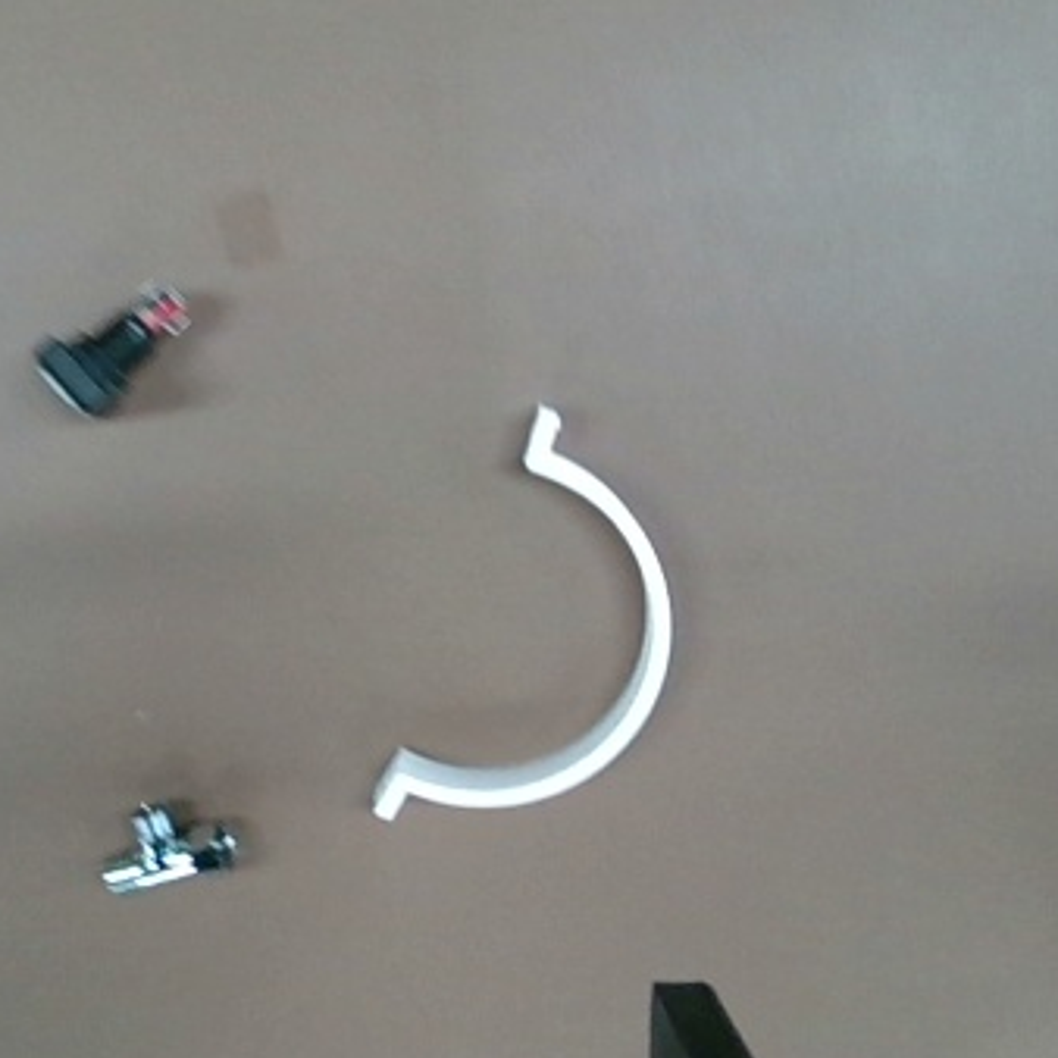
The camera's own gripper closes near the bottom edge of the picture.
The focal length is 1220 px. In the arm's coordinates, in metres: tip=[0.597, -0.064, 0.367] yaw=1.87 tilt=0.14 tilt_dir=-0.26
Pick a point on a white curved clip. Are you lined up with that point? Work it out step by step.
White curved clip: at (417, 777)
Where the gripper would land: (418, 518)
Error right in the picture ~ -0.001 m
Error up in the picture ~ -0.115 m
Picture right, in the arm's axes = (cos(yaw), sin(yaw)) = (cos(1.87), sin(1.87)) = (-0.295, 0.956)
Picture up, in the arm's axes = (-sin(yaw), cos(yaw)) = (-0.956, -0.295)
Move = error right * picture right + error up * picture up = -0.001 * (-0.295, 0.956) + (-0.115) * (-0.956, -0.295) = (0.110, 0.033) m
Goal = tip + move = (0.597, -0.064) + (0.110, 0.033) = (0.707, -0.031) m
Distance to move = sqrt(0.110**2 + 0.033**2) = 0.115 m
Lined up (within 0.02 m)? 0.115 >= 0.02, so no
